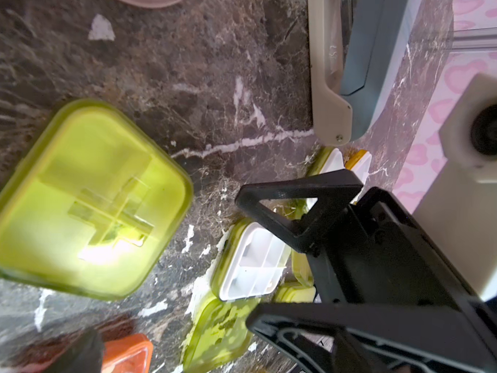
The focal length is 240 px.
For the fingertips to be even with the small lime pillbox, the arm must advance 2.3 centimeters.
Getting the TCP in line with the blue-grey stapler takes 10.3 centimeters to the right and 9.8 centimeters up.
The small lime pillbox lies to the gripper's left.
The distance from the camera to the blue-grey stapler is 17.1 centimeters.
